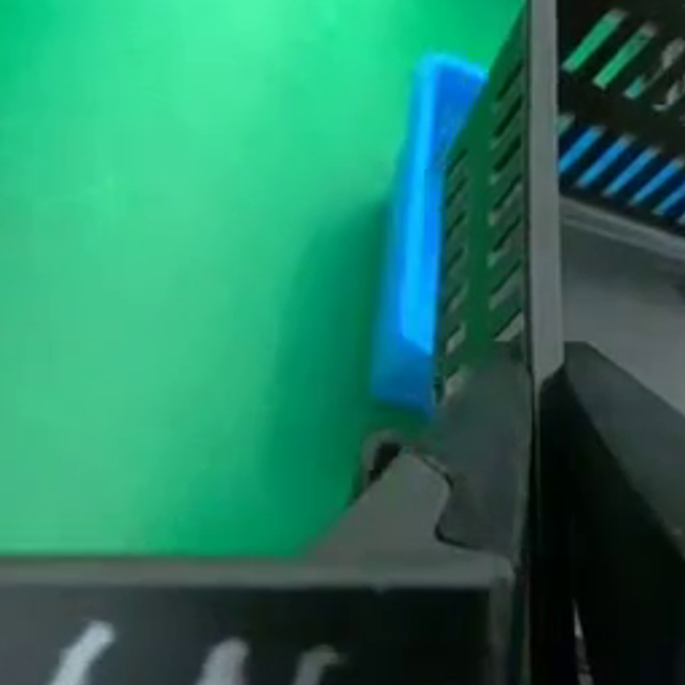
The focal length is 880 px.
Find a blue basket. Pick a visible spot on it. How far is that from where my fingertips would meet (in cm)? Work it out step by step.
Where the fingertips would meet: pixel (532, 380), depth ≈ 10.9 cm
Blue basket: pixel (449, 79), depth ≈ 29.4 cm
Forward = object depth - fingertip depth = 29.4 - 10.9 = 18.5 cm
Right of the fingertips ≈ -1.0 cm
Down from the fingertips ≈ -7.0 cm
Total distance = √(forward² + right² + down²) = √(18.5² + (-1.0)² + (-7.0)²) = 19.8 cm
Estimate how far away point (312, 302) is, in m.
0.298
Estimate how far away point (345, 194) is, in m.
0.328
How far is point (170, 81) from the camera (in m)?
0.320
